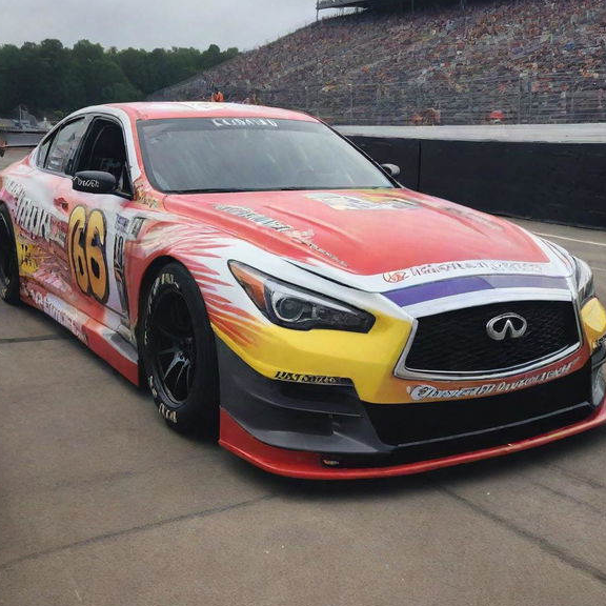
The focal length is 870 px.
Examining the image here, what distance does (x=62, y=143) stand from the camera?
5.83m

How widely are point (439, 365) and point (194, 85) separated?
47.5m

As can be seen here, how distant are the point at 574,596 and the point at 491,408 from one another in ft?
2.95

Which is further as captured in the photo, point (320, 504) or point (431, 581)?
point (320, 504)

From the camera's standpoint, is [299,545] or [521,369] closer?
[299,545]

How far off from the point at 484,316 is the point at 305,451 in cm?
83

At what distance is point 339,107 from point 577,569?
93.7 feet

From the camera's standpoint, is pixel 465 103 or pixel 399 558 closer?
pixel 399 558

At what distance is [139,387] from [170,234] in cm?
90

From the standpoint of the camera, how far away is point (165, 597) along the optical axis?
2498 mm

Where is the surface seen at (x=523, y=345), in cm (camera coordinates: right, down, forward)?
(84, 16, 334)

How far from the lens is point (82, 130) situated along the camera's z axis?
553cm

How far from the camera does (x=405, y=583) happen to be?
101 inches

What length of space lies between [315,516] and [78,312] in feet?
8.28

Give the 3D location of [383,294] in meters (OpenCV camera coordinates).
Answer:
(0.29, -0.03, 3.17)

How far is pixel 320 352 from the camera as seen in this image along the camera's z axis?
3.10 meters

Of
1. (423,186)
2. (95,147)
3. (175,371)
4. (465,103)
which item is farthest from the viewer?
(465,103)

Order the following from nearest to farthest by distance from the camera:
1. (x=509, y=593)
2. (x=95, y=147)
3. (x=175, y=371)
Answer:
(x=509, y=593) → (x=175, y=371) → (x=95, y=147)

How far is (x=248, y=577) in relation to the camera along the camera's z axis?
2.61 m

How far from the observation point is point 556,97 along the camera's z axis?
21643 mm

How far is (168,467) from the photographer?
11.4 ft

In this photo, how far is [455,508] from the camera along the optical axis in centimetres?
307

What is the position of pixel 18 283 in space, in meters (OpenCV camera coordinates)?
(-2.03, -0.14, 6.23)
